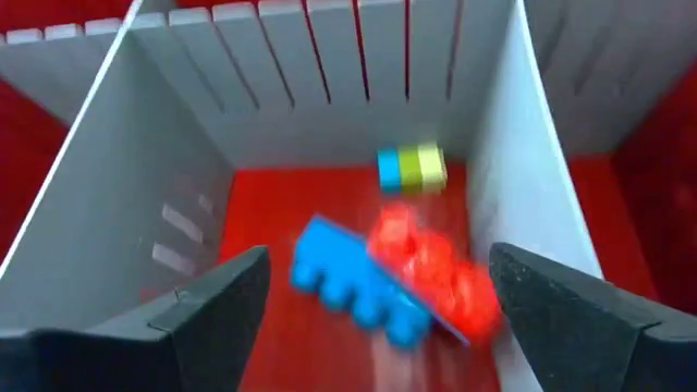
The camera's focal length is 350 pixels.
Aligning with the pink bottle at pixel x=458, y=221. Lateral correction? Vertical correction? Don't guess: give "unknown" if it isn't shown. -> unknown
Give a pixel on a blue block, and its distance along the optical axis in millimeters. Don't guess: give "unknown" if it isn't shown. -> x=354, y=285, 268 millimetres
